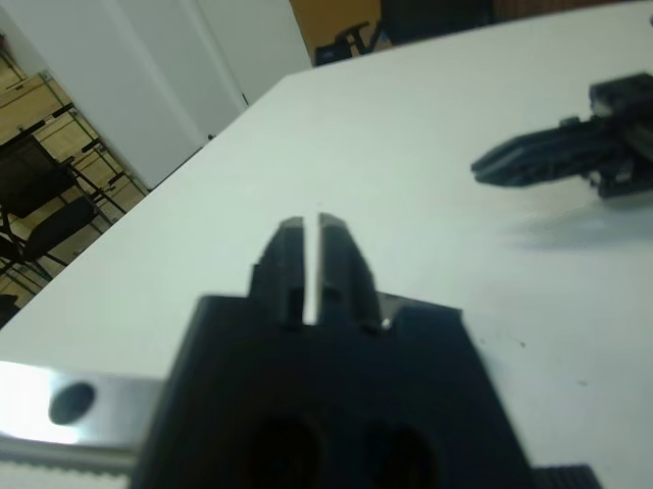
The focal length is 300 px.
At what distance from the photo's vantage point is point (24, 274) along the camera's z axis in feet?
6.25

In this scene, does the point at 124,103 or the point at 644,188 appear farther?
the point at 124,103

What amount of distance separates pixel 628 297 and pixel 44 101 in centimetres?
292.8

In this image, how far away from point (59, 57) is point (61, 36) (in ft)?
0.45

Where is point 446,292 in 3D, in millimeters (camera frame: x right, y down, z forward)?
(97, 33, 211)

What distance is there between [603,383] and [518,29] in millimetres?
581

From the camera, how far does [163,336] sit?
0.29m

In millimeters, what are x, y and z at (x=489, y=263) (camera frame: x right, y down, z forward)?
(129, 12, 214)

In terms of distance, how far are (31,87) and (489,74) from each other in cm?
276.4

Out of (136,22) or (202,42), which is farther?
(202,42)

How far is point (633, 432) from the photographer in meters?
0.13

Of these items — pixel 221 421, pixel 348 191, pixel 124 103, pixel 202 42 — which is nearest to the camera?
pixel 221 421

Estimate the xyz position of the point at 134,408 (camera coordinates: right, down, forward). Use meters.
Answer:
(-0.029, 0.027, 0.050)

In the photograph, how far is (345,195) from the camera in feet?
1.11

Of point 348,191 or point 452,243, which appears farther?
point 348,191

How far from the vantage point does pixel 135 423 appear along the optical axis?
4.8 centimetres

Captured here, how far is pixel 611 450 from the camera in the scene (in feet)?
0.41

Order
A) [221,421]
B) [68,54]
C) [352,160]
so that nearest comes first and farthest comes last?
[221,421] → [352,160] → [68,54]

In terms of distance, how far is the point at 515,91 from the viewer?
35.8 cm

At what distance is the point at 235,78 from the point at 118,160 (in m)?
1.28

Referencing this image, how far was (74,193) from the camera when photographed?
2.08 metres

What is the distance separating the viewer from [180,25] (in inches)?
94.28

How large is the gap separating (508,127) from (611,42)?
0.22 metres
